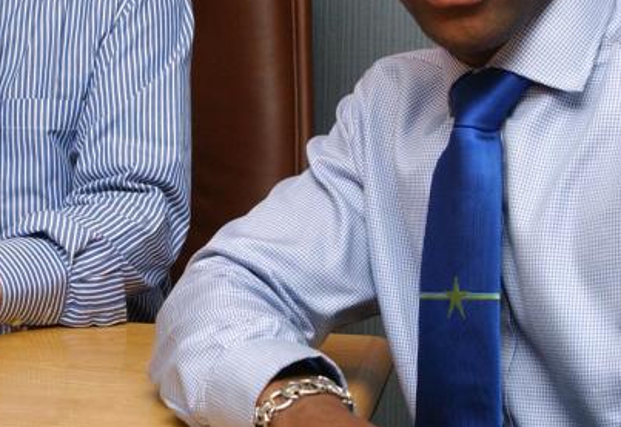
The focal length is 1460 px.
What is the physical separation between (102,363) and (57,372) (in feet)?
0.19

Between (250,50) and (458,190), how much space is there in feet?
2.64

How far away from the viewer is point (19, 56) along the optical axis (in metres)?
1.64

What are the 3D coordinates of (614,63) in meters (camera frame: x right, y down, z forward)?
(0.22, -0.11, 1.08)

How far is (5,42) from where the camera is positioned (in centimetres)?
164

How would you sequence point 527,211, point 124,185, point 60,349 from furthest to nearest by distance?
point 124,185
point 60,349
point 527,211

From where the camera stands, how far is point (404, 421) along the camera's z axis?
7.27ft

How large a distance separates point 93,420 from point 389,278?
0.29 metres

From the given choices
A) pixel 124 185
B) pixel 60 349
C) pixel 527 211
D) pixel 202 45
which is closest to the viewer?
pixel 527 211

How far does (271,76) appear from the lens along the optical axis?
71.9 inches

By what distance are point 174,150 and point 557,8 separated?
0.59 m

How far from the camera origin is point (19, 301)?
1331 millimetres

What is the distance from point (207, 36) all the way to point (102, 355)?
678 millimetres

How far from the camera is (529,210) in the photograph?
3.51 feet

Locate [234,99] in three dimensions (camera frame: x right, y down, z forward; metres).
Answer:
(-0.10, -0.14, 1.84)

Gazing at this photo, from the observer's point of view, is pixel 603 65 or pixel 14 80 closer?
pixel 603 65

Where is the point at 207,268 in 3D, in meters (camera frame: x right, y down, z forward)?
(-0.08, 0.04, 1.18)

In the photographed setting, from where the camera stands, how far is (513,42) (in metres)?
1.10

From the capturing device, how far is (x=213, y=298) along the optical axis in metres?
1.13

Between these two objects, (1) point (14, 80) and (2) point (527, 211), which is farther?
(1) point (14, 80)

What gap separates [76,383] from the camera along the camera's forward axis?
1141 mm

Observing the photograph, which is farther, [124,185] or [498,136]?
[124,185]

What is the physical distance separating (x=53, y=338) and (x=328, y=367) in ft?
1.21
